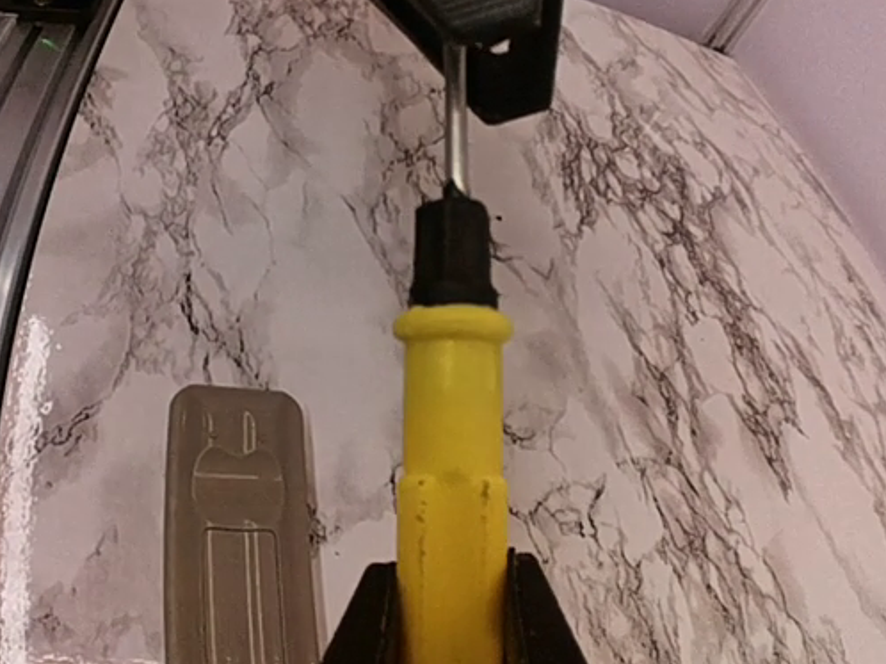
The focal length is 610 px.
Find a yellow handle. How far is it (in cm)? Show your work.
Position in the image: (452, 510)
Opposite edges: (397, 505), (507, 505)
Span in the image = 507 - 397 = 110 px
True span ≈ 1.6 cm
Depth = focal length × true span / span in the image = 610 × 1.6 / 110 = 8.9 cm
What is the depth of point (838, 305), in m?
0.45
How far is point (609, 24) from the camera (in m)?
0.61
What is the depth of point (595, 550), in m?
0.24
